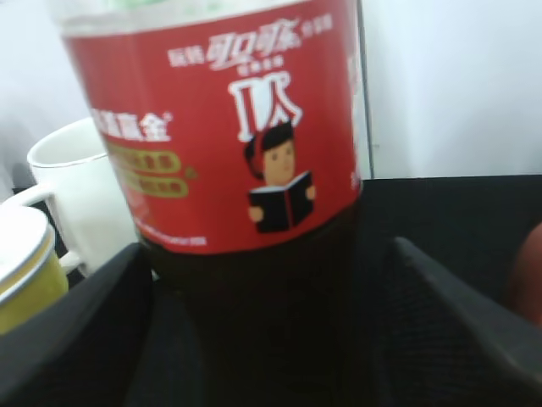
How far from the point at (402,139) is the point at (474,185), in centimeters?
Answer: roughly 6.8 centimetres
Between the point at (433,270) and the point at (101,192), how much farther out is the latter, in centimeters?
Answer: roughly 13.5 centimetres
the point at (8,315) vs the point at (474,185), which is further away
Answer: the point at (474,185)
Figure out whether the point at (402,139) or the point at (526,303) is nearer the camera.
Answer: the point at (526,303)
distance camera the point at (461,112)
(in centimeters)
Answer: roughly 29.1 centimetres
